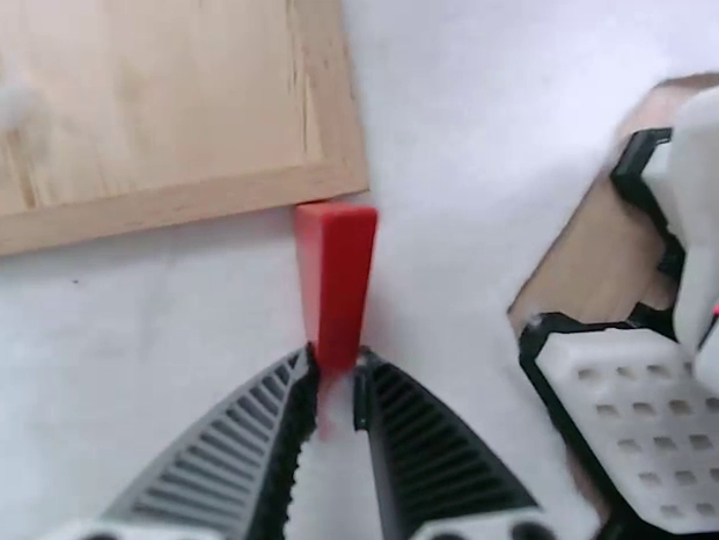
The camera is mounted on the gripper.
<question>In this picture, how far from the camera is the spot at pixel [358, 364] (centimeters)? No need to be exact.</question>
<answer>12 cm</answer>
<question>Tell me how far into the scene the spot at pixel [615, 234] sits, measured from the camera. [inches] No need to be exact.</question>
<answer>6 in</answer>
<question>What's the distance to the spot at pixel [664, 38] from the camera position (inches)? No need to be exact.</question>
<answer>5 in</answer>
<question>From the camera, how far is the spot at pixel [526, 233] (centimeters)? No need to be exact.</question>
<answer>14 cm</answer>
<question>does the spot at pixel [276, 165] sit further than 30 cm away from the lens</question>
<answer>No</answer>
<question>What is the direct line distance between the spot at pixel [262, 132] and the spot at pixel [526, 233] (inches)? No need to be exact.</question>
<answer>3 in</answer>
